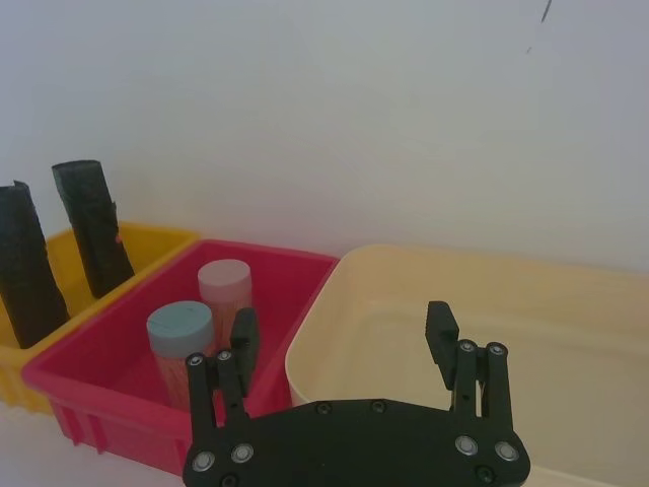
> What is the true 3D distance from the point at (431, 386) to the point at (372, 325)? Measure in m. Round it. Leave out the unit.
0.10
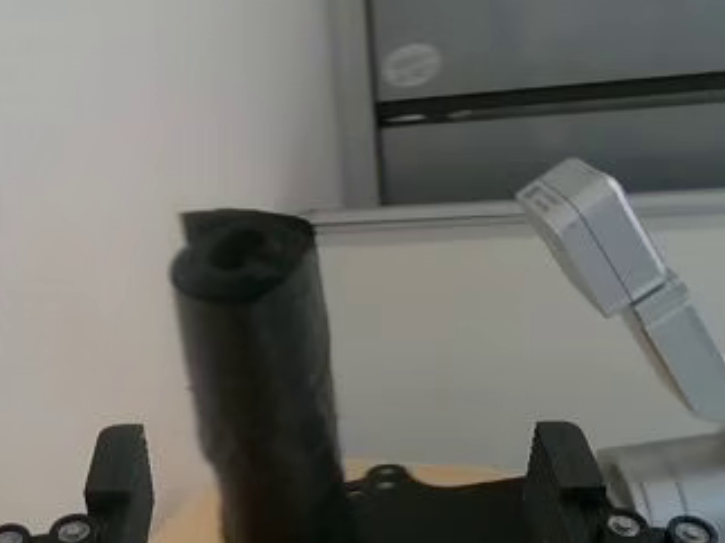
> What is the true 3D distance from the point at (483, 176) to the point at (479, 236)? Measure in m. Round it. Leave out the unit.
0.34
